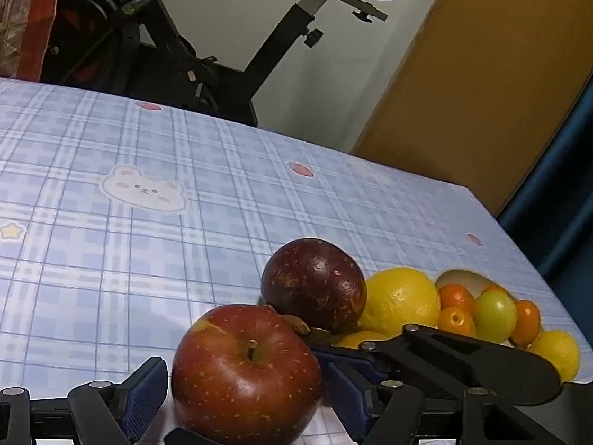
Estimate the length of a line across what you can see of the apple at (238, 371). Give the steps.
Real size ≈ 5.2 cm
Endpoints: (178, 346), (317, 406)
Apparent size = sqrt((317 - 178)^2 + (406 - 346)^2) = 151 px
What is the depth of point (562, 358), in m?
0.249
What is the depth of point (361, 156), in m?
0.698
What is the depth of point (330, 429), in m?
0.199
